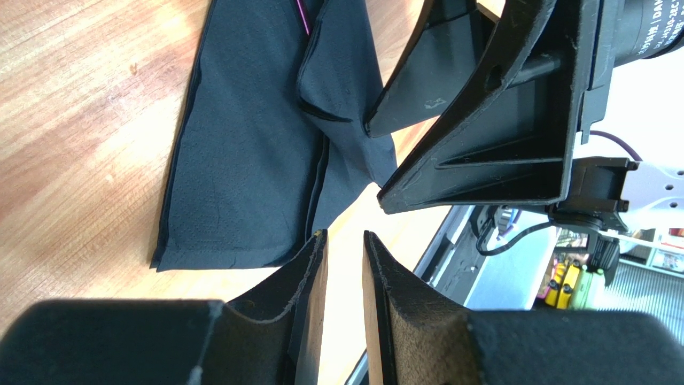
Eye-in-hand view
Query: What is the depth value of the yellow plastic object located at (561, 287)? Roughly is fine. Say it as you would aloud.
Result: Three hundred fifty-nine centimetres
